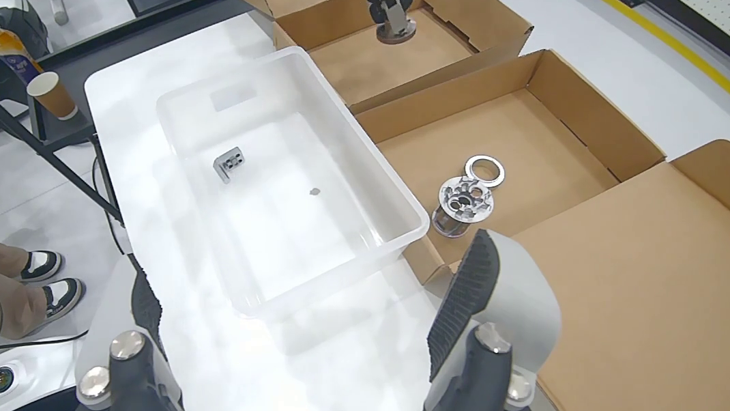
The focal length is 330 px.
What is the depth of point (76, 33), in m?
1.748
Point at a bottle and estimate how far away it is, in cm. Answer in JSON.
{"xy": [7, 46], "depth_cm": 82.4}
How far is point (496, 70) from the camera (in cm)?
45.1
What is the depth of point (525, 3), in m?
1.569
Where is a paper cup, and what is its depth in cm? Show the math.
Pixel: (46, 86)
Endpoints: (37, 76), (66, 119)
Span in pixels = sqrt((66 - 37)^2 + (119 - 76)^2) = 52 px
True span ≈ 14.7 cm
Depth = focal length * true span / span in pixels = 330 * 14.7 / 52 = 93.3 cm
